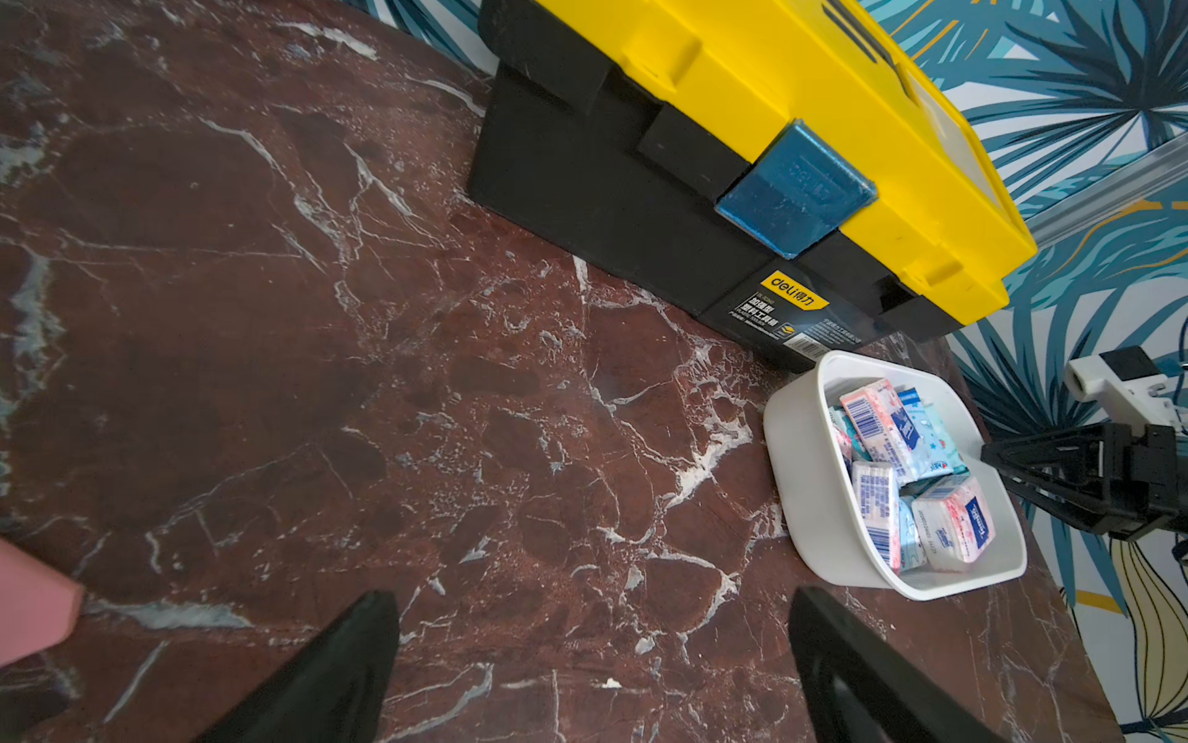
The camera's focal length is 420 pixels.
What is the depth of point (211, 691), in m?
0.146
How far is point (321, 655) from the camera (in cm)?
7.1
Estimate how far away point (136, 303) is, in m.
0.177
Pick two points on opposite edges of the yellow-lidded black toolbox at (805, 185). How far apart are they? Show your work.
Actual size ≈ 36.4 cm
Edges: (468, 185), (1002, 185)
Apparent size = 1002 - 468 = 534 px
